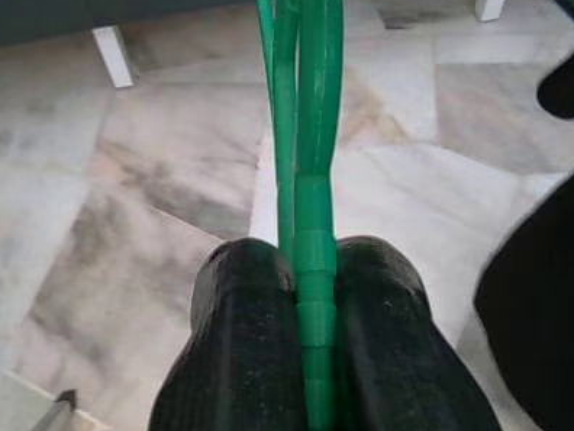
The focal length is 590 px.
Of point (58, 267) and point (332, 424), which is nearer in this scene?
point (332, 424)

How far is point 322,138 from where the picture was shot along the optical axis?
0.277 ft

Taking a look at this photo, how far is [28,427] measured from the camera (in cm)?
82.9

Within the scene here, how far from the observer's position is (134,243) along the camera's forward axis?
0.966m

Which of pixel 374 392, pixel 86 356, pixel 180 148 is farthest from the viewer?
pixel 180 148

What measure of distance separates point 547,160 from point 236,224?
0.530m

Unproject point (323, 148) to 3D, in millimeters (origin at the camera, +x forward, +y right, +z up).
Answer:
(85, 5, 9)

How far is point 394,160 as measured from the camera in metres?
1.025

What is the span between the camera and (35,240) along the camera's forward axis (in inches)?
38.46

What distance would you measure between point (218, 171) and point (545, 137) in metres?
0.565

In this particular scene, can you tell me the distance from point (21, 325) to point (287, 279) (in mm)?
937

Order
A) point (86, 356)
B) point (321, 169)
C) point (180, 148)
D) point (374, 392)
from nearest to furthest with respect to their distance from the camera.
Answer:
point (374, 392)
point (321, 169)
point (86, 356)
point (180, 148)

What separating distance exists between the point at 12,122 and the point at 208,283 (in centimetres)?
115.6

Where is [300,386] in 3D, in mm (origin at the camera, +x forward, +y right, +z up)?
(64, 2, -19)

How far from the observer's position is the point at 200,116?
3.571ft

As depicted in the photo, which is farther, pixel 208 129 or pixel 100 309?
pixel 208 129

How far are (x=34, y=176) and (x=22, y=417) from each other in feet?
1.382

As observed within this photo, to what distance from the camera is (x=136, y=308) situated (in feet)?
2.988

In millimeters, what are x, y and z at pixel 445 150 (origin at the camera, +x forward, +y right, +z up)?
(1032, 274, 111)

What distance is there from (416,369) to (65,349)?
2.986 ft

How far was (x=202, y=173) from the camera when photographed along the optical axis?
3.373 feet

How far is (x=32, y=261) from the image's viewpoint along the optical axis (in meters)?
0.957
